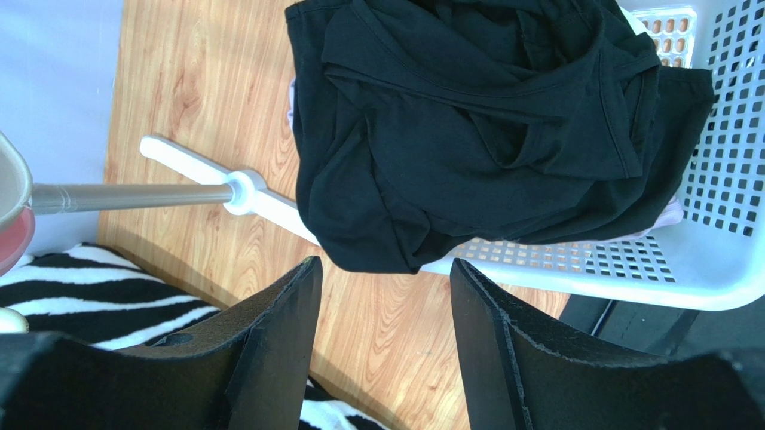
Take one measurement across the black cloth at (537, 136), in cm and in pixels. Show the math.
Real span ≈ 31.9 cm
Edges: (294, 136), (698, 136)
Apparent span = 698 - 294 = 404 px
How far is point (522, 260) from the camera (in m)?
0.318
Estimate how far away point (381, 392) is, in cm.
49.3
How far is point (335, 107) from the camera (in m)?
0.309
